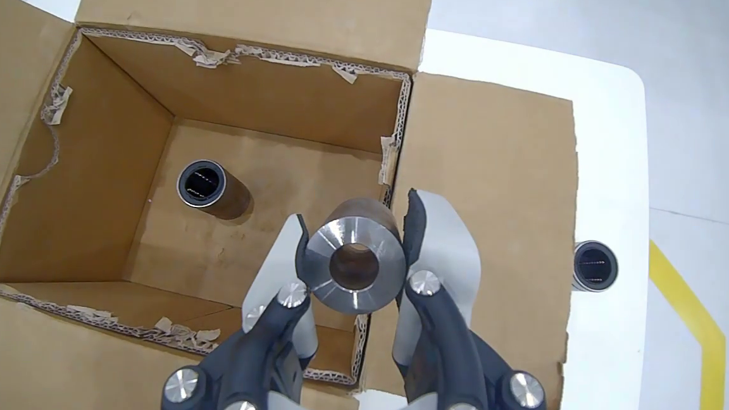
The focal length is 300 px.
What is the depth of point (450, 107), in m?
0.23
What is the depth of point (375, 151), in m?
0.37
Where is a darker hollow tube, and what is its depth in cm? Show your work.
Position in the image: (205, 186)
Edges: (180, 173), (248, 207)
Apparent size = sqrt((248 - 180)^2 + (207 - 173)^2) = 76 px
True size ≈ 8.0 cm
Distance = focal length * true size / apparent size = 300 * 8.0 / 76 = 31.6 cm
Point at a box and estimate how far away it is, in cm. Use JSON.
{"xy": [259, 40], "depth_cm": 23.4}
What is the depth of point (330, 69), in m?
0.24
